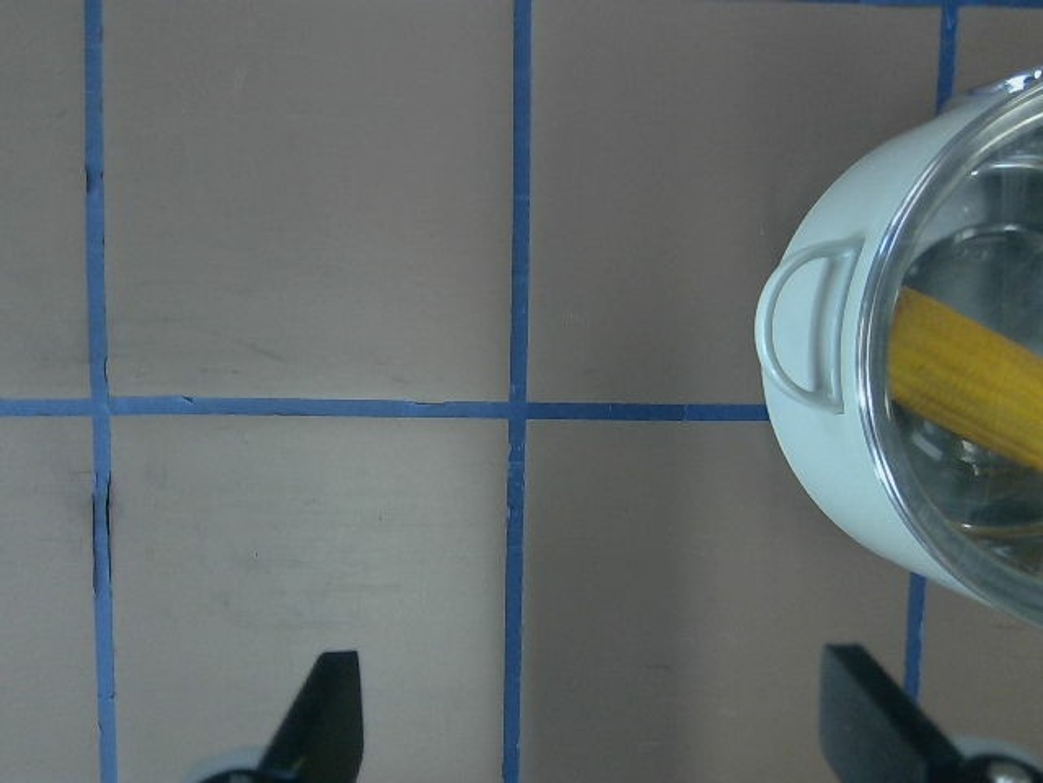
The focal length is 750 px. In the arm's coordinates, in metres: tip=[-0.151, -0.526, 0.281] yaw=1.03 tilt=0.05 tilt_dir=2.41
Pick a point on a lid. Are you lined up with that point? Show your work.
Lid: at (950, 318)
Going straight down, the gripper lands at: (543, 466)
Offset right in the picture: about 0.194 m
Offset up in the picture: about 0.081 m
Picture right, in the arm's axes = (cos(yaw), sin(yaw)) = (cos(1.03), sin(1.03)) = (0.515, 0.857)
Picture up, in the arm's axes = (-sin(yaw), cos(yaw)) = (-0.857, 0.515)
Move = offset right * picture right + offset up * picture up = 0.194 * (0.515, 0.857) + 0.081 * (-0.857, 0.515) = (0.030, 0.208) m
Target = tip + move = (-0.151, -0.526) + (0.030, 0.208) = (-0.121, -0.318) m
Distance to move = sqrt(0.030^2 + 0.208^2) = 0.210 m
Lined up (within 0.02 m)? 0.210 >= 0.02, so no
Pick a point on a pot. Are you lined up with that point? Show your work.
Pot: at (972, 490)
Going straight down, the gripper lands at: (543, 466)
Offset right in the picture: about 0.225 m
Offset up in the picture: about -0.010 m
Picture right, in the arm's axes = (cos(yaw), sin(yaw)) = (cos(1.03), sin(1.03)) = (0.515, 0.857)
Picture up, in the arm's axes = (-sin(yaw), cos(yaw)) = (-0.857, 0.515)
Move = offset right * picture right + offset up * picture up = 0.225 * (0.515, 0.857) + (-0.010) * (-0.857, 0.515) = (0.124, 0.188) m
Target = tip + move = (-0.151, -0.526) + (0.124, 0.188) = (-0.027, -0.338) m
Distance to move = sqrt(0.124^2 + 0.188^2) = 0.225 m
Lined up (within 0.02 m)? 0.225 >= 0.02, so no
